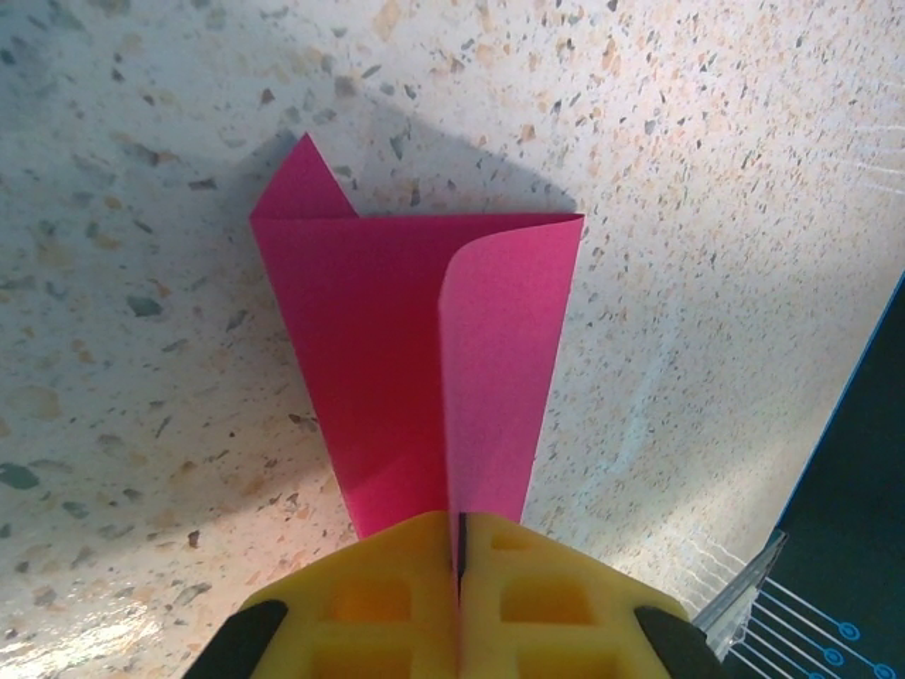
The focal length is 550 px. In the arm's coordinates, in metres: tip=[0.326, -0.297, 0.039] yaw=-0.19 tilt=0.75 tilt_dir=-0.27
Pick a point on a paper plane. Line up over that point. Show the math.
Paper plane: pixel (424, 355)
Where the gripper would land: (406, 493)
Gap right in the image ≈ 0.006 m
Gap up in the image ≈ 0.028 m
Image right, in the arm's axes = (cos(yaw), sin(yaw)) = (cos(-0.19), sin(-0.19)) = (0.982, -0.189)
Image up, in the arm's axes = (-sin(yaw), cos(yaw)) = (0.189, 0.982)
Move = gap right × image right + gap up × image up = 0.006 × (0.982, -0.189) + 0.028 × (0.189, 0.982) = (0.011, 0.026) m
Target = tip + move = (0.326, -0.297) + (0.011, 0.026) = (0.337, -0.271) m
Length of the move = √(0.011² + 0.026²) = 0.028 m
Lined up already (within 0.02 m)? 0.028 ≥ 0.02, so no
